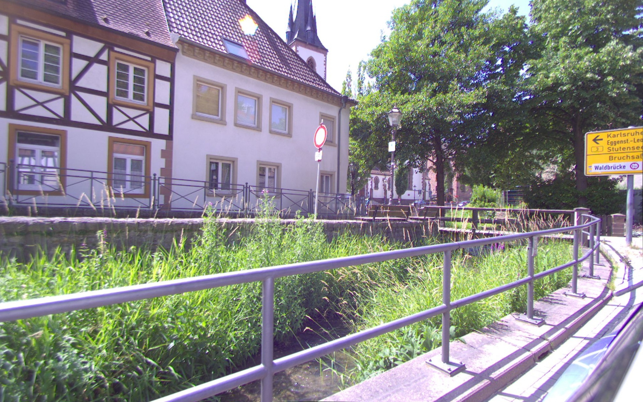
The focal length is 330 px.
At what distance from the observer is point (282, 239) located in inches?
261

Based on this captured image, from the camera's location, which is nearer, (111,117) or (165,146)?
(111,117)

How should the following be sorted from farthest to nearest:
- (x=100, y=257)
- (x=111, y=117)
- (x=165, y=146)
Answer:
(x=165, y=146), (x=111, y=117), (x=100, y=257)

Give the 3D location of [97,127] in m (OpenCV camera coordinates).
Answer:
(-6.98, -2.12, 10.55)

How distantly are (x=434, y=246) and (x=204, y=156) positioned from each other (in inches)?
356

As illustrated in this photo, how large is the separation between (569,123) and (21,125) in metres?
27.2

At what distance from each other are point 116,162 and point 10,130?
2707 mm

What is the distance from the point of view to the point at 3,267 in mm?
4052

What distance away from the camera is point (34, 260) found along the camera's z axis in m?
4.41

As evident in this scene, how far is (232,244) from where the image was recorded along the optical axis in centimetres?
618

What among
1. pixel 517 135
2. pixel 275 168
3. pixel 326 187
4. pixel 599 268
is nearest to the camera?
pixel 599 268

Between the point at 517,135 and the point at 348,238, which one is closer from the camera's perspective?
the point at 348,238

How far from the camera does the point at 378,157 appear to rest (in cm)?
2092

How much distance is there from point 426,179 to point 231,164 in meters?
72.3

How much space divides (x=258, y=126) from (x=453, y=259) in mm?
9457

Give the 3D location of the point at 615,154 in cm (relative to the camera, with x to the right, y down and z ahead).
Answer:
(850, -117, 948)

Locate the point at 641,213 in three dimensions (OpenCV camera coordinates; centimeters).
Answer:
(1808, 88, 1853)

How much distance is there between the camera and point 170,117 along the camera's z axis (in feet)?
39.7

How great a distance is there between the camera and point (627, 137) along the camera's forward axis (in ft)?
30.4

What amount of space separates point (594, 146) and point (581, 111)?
1053 centimetres

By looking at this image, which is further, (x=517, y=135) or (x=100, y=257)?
(x=517, y=135)

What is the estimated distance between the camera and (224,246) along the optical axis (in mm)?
6036

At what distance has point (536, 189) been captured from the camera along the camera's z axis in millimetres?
20697
